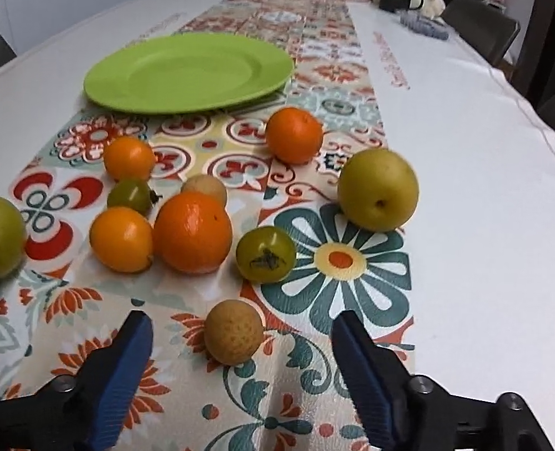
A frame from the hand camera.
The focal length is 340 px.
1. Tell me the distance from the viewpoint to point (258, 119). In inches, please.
Estimated at 11.0 inches.
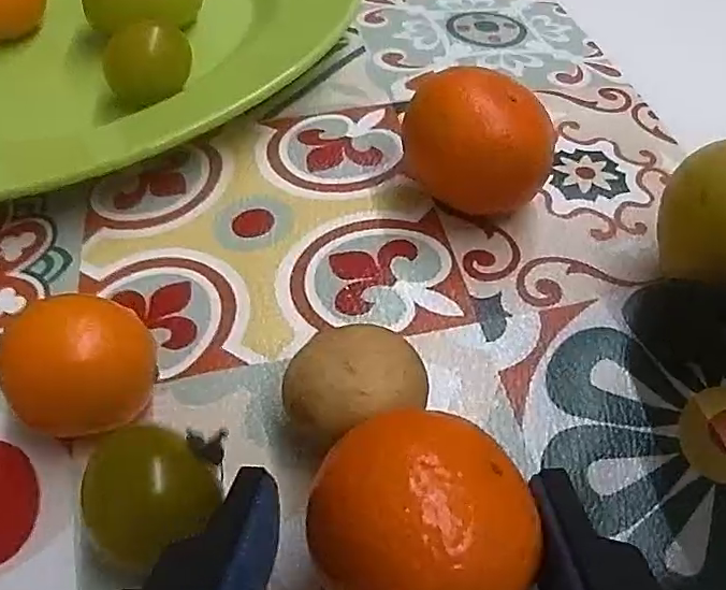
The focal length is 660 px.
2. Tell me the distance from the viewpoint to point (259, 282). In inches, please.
Estimated at 6.5 inches.
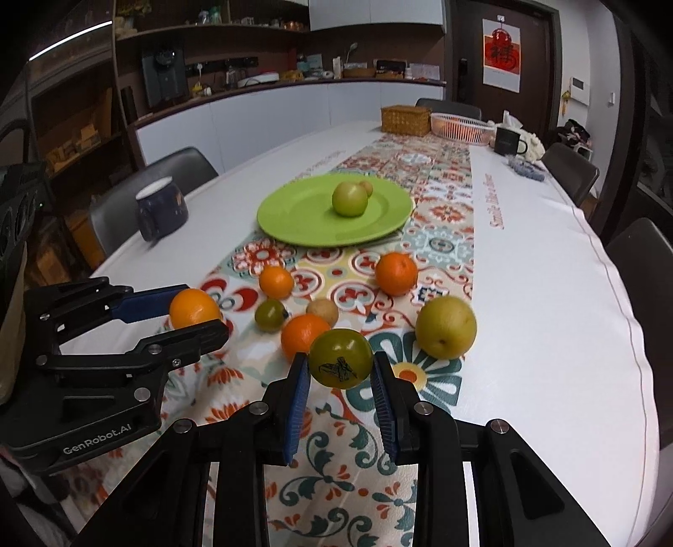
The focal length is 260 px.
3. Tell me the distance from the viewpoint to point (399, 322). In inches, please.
Estimated at 8.7 inches.
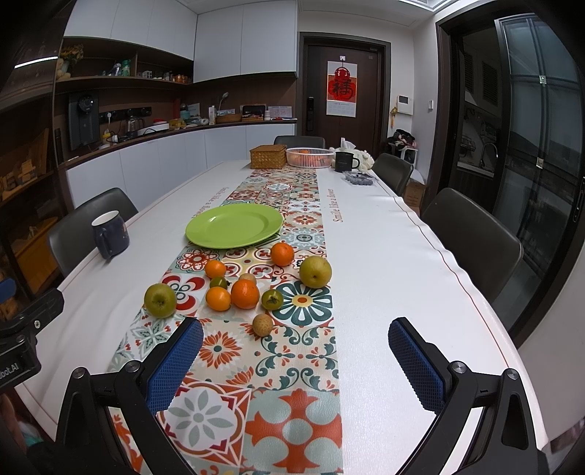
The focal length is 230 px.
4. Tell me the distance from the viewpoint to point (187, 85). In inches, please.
Estimated at 63.2 inches.
